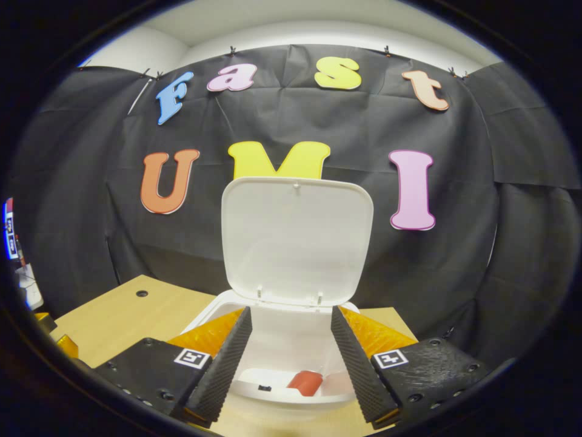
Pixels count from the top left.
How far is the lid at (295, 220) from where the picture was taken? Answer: Its depth is about 0.236m.
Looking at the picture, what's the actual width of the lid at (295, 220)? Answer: 0.190m wide.
